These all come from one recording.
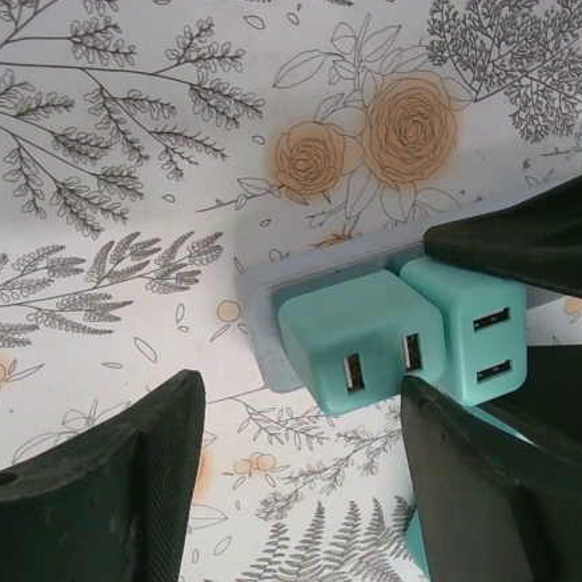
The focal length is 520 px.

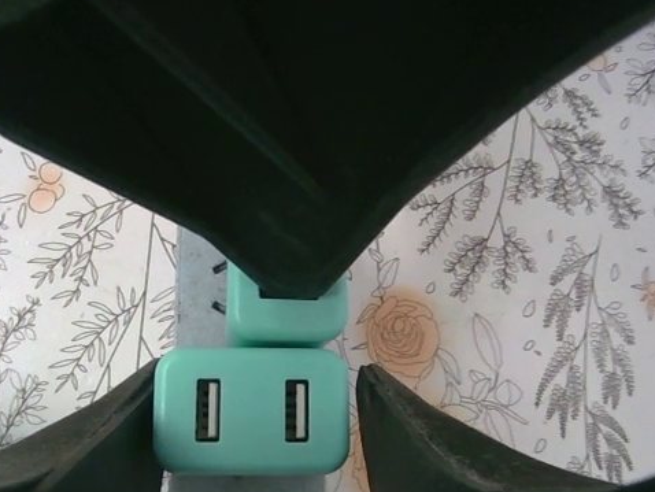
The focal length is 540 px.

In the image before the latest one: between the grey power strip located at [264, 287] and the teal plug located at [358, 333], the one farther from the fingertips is the grey power strip.
